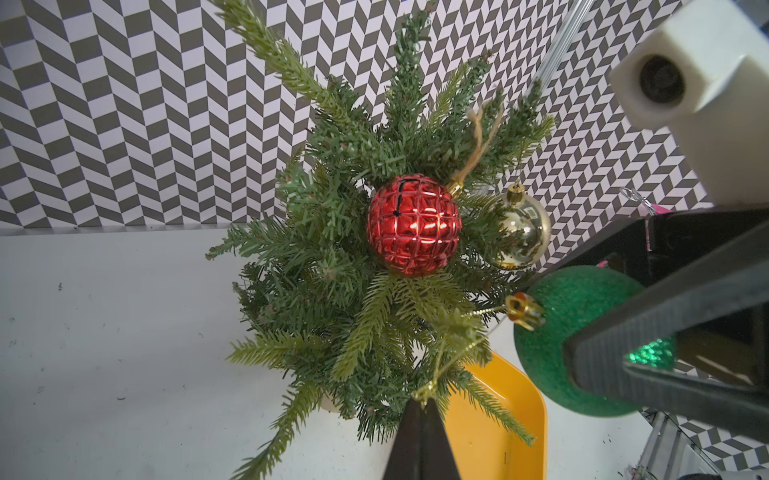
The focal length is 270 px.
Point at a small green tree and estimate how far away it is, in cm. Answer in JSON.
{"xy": [333, 257], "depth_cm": 14.4}
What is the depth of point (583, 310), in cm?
9.9
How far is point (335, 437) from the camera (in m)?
0.34
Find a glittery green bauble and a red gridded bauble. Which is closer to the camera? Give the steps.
Glittery green bauble: pixel (554, 333), depth ≈ 10.2 cm
Red gridded bauble: pixel (414, 225), depth ≈ 14.5 cm
Compare the depths: 10.2 < 14.5
Closer to the camera: glittery green bauble
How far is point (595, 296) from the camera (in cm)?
10.0
